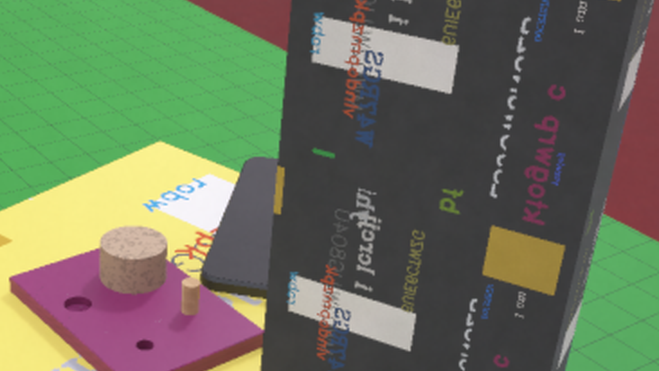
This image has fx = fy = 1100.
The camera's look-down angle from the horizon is 26°.
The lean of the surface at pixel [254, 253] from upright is 90°.
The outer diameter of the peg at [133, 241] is 33mm.
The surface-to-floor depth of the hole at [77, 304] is 5mm.
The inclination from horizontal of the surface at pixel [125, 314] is 0°.
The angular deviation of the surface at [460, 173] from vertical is 0°.
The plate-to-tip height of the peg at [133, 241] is 20mm.
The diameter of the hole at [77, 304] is 14mm.
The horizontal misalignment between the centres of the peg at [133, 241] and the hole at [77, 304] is 37mm.
